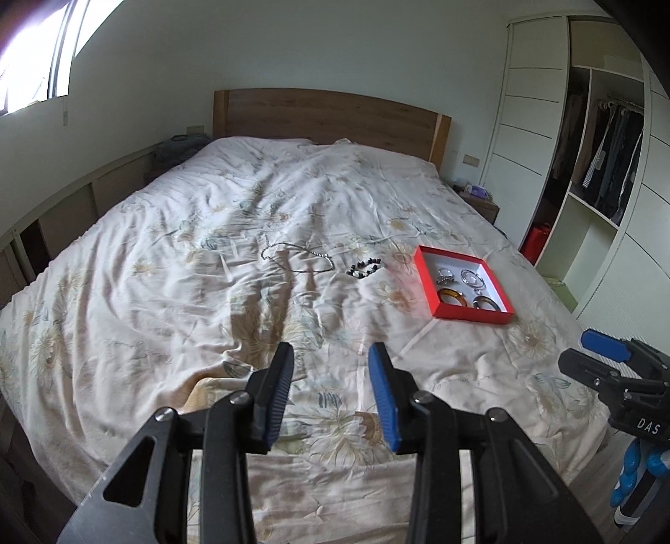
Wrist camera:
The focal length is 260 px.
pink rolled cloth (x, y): No pink rolled cloth in view.
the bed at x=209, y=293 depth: 0.430 m.
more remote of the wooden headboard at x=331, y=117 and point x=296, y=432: The wooden headboard at x=331, y=117.
